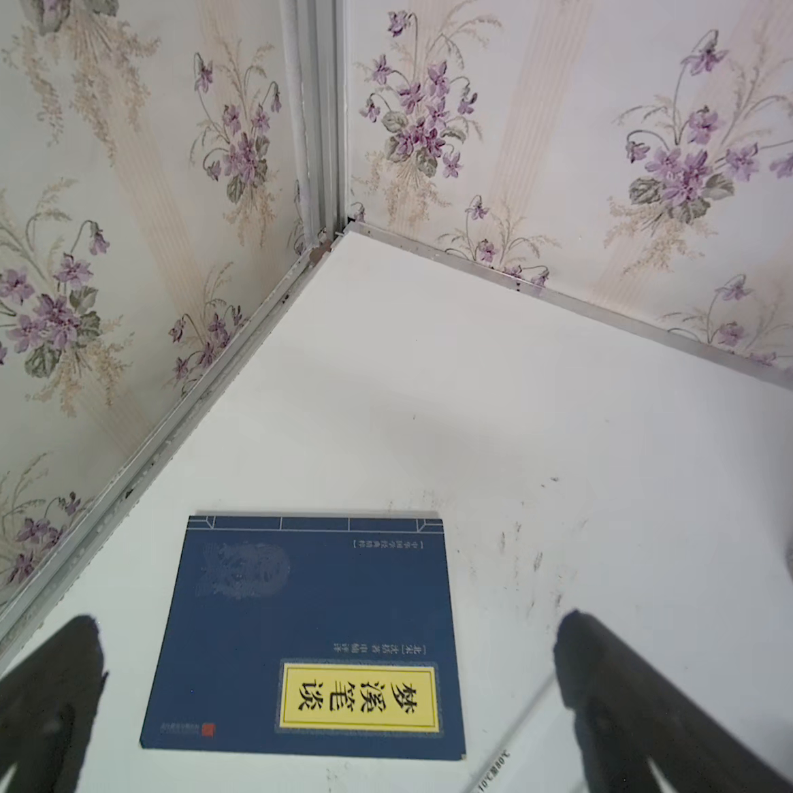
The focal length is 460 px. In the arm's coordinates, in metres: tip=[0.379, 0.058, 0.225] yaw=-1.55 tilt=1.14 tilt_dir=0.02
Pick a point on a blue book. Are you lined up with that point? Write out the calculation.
Blue book: at (309, 644)
Going straight down, the gripper lands at: (348, 719)
Gap right in the picture ≈ -0.023 m
Gap up in the picture ≈ 0.036 m
Picture right, in the arm's axes = (cos(yaw), sin(yaw)) = (cos(-1.55), sin(-1.55)) = (0.021, -1.000)
Picture up, in the arm's axes = (-sin(yaw), cos(yaw)) = (1.000, 0.021)
Move = gap right × picture right + gap up × picture up = -0.023 × (0.021, -1.000) + 0.036 × (1.000, 0.021) = (0.036, 0.024) m
Target = tip + move = (0.379, 0.058) + (0.036, 0.024) = (0.415, 0.082) m
Distance to move = √(0.036² + 0.024²) = 0.043 m
Lined up (within 0.02 m)? 0.043 ≥ 0.02, so no
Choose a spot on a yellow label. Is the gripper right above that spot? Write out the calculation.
Yellow label: at (331, 698)
Going straight down, the gripper lands at: (348, 719)
Gap right in the picture ≈ -0.010 m
Gap up in the picture ≈ 0.010 m
Picture right, in the arm's axes = (cos(yaw), sin(yaw)) = (cos(-1.55), sin(-1.55)) = (0.021, -1.000)
Picture up, in the arm's axes = (-sin(yaw), cos(yaw)) = (1.000, 0.021)
Move = gap right × picture right + gap up × picture up = -0.010 × (0.021, -1.000) + 0.010 × (1.000, 0.021) = (0.010, 0.010) m
Target = tip + move = (0.379, 0.058) + (0.010, 0.010) = (0.389, 0.068) m
Distance to move = √(0.010² + 0.010²) = 0.014 m
Lined up (within 0.02 m)? 0.014 < 0.02, so yes
